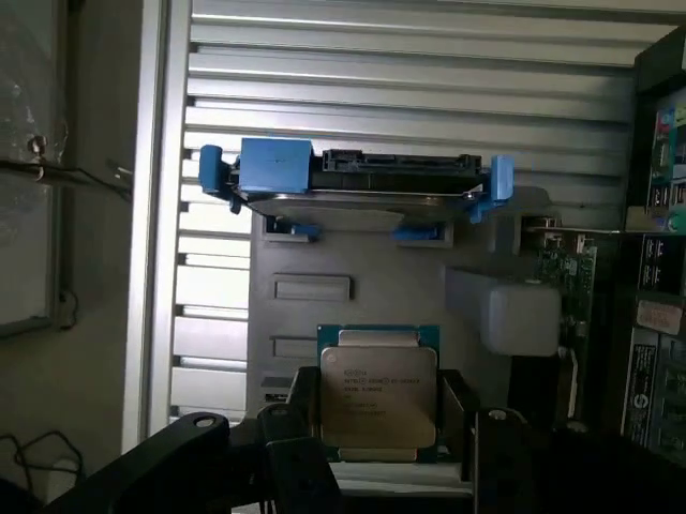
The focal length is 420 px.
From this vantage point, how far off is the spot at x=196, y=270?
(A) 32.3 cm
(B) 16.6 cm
A
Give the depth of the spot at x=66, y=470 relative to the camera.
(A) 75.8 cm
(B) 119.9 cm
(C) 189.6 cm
B
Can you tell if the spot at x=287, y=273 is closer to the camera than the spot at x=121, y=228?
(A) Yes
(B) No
A
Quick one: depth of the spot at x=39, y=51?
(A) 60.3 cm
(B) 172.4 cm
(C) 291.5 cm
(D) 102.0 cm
D
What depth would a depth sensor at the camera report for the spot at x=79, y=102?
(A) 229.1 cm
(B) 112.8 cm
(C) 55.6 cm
B
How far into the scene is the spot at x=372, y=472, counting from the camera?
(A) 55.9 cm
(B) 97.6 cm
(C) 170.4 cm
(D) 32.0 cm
D
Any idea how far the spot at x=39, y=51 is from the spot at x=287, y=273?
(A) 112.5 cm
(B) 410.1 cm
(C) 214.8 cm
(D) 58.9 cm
A
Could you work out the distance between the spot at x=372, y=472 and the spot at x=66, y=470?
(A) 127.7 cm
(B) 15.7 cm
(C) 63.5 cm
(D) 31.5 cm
A
